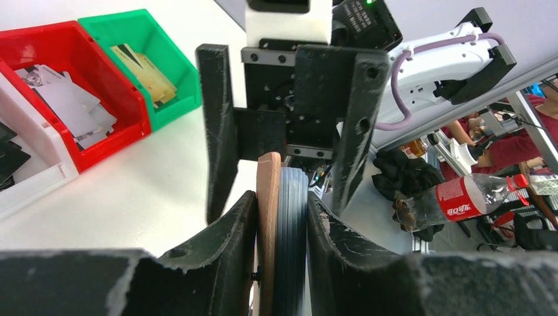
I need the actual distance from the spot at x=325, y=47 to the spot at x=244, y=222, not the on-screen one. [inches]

Approx. 5.3 in

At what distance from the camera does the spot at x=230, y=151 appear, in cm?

Approx. 20.9 cm

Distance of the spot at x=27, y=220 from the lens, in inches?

Approx. 13.4 in

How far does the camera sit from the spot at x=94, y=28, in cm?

Approx. 42.4 cm

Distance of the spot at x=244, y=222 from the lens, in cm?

Approx. 10.0 cm

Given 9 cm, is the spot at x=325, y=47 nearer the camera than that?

No

